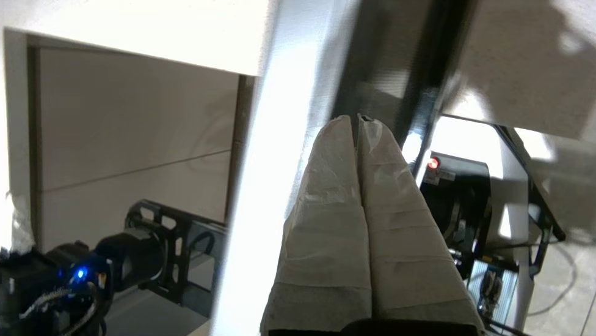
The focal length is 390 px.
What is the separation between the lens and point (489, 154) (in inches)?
35.62

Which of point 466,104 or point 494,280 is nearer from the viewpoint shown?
point 466,104

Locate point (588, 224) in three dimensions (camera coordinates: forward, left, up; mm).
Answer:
(1026, -779, -153)

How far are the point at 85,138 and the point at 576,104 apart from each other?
0.92 metres

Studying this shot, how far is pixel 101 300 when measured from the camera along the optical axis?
1.787 ft

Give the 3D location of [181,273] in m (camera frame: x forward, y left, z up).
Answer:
(0.644, 0.185, -0.167)

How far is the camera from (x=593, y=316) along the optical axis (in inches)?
42.14

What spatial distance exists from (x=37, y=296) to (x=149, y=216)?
0.683ft

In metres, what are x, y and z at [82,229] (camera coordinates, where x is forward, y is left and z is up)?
(0.941, 0.500, -0.141)

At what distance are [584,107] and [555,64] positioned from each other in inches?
1.70

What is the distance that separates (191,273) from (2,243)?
25.3cm

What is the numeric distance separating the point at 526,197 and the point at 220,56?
0.77m

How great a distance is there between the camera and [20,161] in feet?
2.58

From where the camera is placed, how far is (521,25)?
1.075ft

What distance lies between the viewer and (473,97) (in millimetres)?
359

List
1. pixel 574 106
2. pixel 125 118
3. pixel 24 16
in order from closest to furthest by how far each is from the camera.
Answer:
pixel 574 106, pixel 24 16, pixel 125 118

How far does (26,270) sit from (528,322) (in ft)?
4.14

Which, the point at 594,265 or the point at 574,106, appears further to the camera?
the point at 594,265

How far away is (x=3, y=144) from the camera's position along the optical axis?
0.77 meters

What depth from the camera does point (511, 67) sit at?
0.34 meters

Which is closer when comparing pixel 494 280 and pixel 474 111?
pixel 474 111

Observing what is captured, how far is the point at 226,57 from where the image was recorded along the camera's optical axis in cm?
49.0

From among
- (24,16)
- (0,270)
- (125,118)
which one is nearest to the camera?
(0,270)
